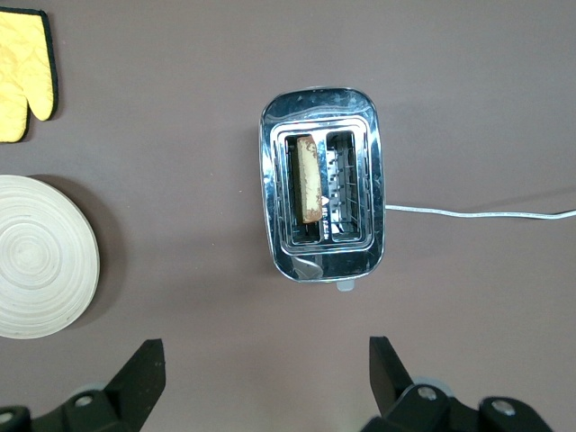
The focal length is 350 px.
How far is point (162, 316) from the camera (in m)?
0.66
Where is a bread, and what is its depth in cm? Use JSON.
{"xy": [308, 179], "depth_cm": 40.4}
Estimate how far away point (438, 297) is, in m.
0.64
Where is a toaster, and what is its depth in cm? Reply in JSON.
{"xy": [322, 262], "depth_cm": 45.2}
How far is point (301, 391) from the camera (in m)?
0.67
